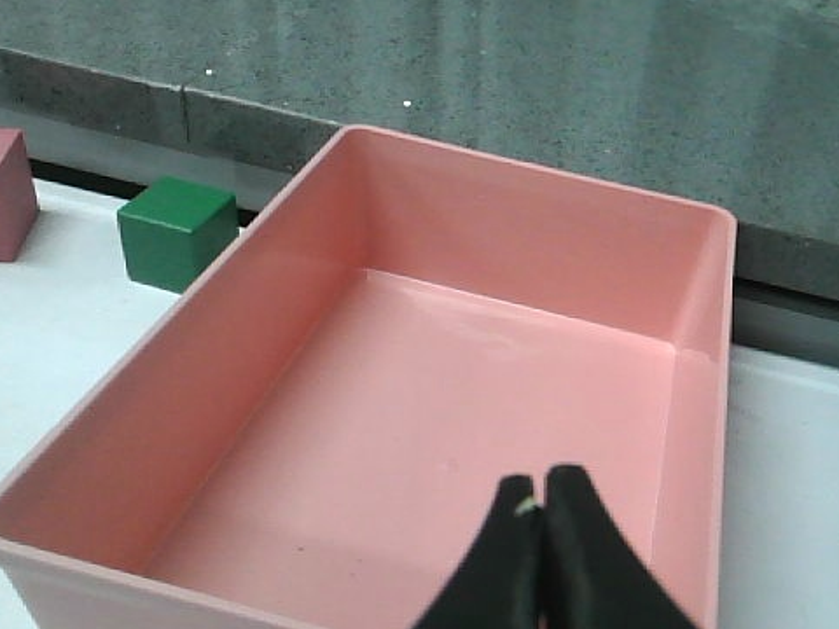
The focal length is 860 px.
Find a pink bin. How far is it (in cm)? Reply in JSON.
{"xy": [441, 320], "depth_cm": 53.2}
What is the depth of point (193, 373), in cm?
38.1
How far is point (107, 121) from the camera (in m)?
0.552
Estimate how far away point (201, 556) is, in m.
0.378
